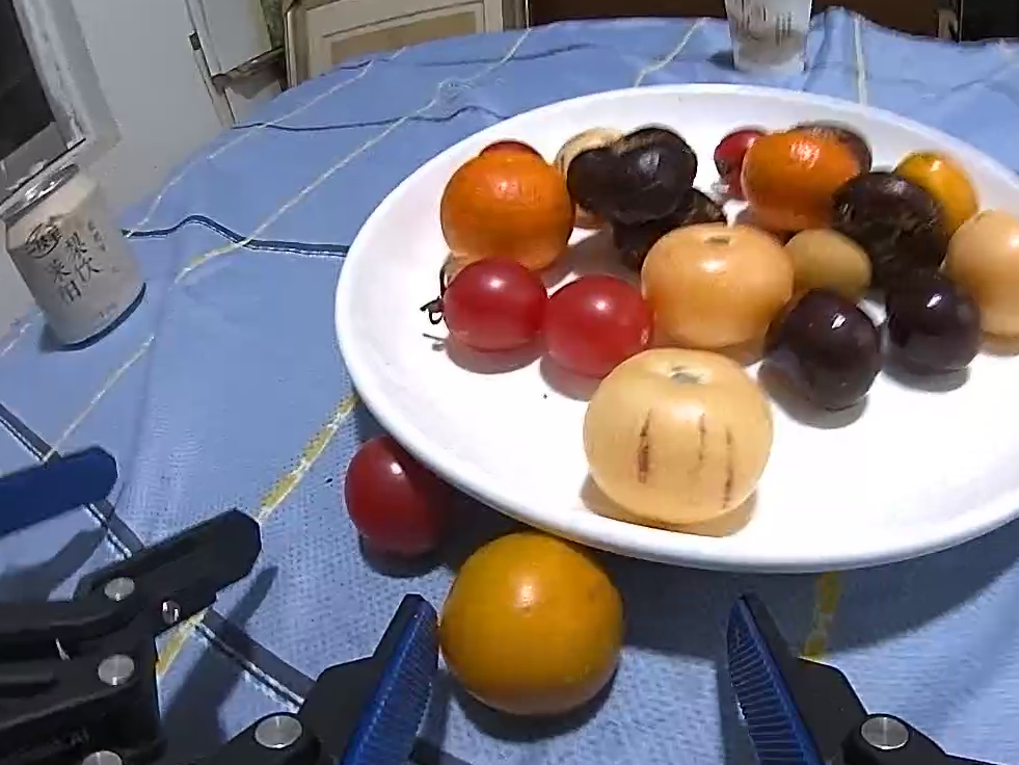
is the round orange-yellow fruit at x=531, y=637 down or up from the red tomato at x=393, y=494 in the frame down
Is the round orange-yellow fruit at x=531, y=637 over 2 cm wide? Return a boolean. true
